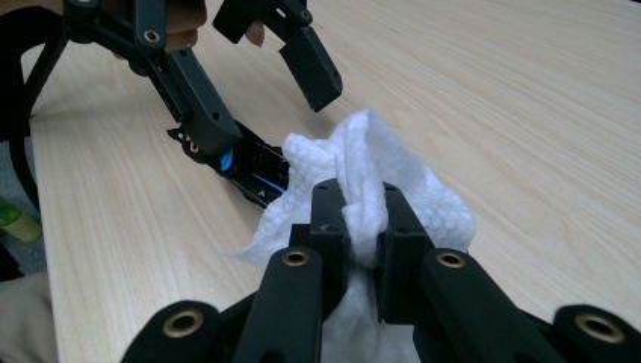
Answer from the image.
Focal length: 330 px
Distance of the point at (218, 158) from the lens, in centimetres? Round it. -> approximately 14 centimetres
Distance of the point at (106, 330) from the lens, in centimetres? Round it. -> approximately 16 centimetres
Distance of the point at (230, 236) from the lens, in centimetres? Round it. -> approximately 19 centimetres
